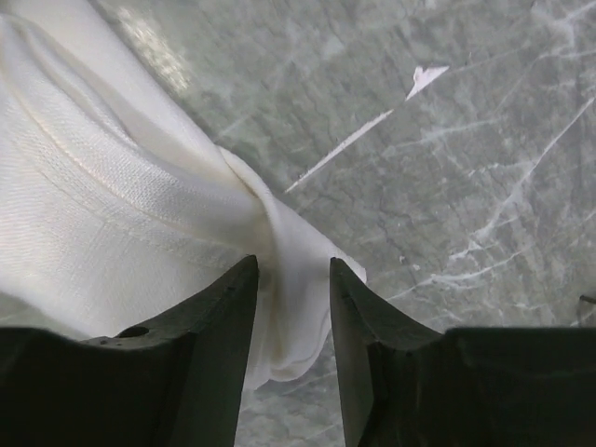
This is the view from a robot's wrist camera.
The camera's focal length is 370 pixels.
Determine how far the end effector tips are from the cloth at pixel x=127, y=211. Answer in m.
0.065 metres.
